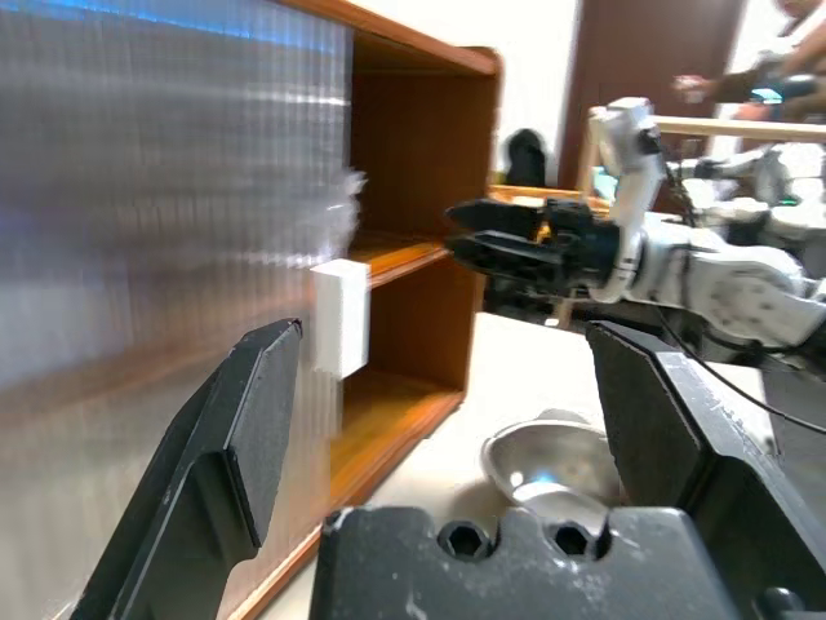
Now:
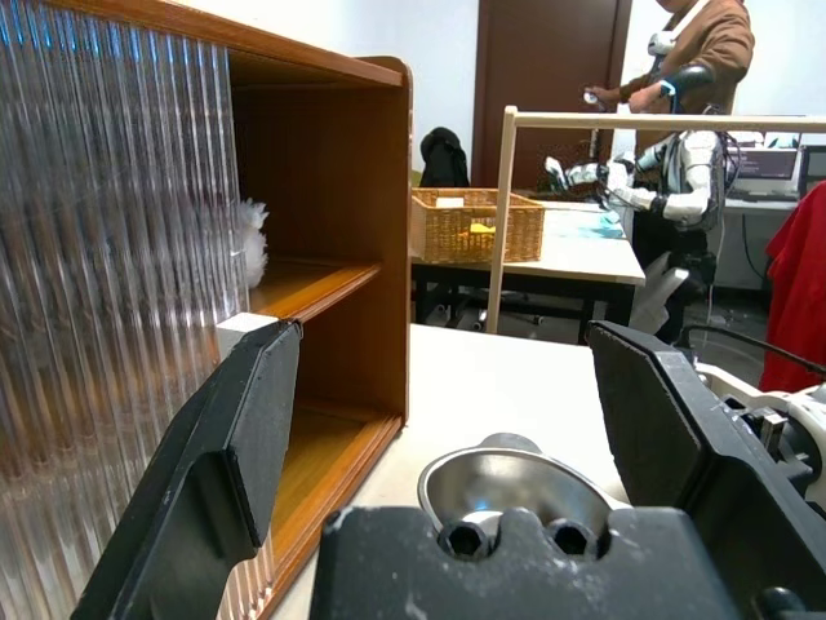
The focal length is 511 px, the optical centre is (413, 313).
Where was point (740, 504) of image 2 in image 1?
on the gripper
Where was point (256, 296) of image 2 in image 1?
[343, 249]
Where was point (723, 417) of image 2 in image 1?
on the gripper
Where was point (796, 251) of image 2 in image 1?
out of view
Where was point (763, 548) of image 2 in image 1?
on the gripper
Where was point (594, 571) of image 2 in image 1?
on the gripper
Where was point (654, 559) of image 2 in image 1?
on the gripper
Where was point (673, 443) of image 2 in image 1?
on the gripper
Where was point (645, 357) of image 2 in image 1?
on the gripper
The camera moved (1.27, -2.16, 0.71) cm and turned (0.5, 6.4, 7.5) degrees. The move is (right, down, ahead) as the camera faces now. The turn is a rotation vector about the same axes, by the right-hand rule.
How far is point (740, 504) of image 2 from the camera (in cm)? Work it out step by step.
In image 1: it moves with the camera, so can't triangulate
Depth by eye ≈ 6.8 cm
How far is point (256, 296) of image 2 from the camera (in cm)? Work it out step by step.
In image 1: (343, 249)
Lens distortion: small
Corrected for the turn = (343, 249) rotated by (-0.5, -6.4, -7.5) degrees = (276, 266)
Disparity in y = 266 − 296 = -30 px
Pixels from centre = 266 − 313 = -47 px
Depth = (focal length × move down − pixels from centre × move ahead) / disparity = (511 × (-2.16) − (-47) × 0.71) / (-30) = (-1103.76 − (-33.37)) / (-30) = -1070.39 / (-30) = 35.7 cm
